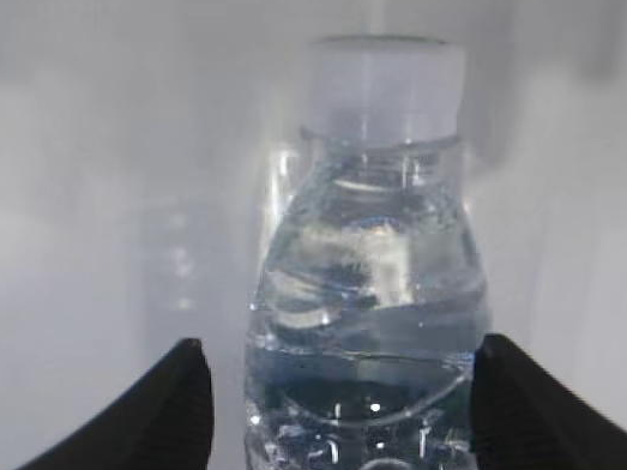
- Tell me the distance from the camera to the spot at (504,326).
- 17.1 centimetres
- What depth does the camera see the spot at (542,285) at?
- 16.5 centimetres
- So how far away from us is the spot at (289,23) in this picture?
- 14.2 centimetres
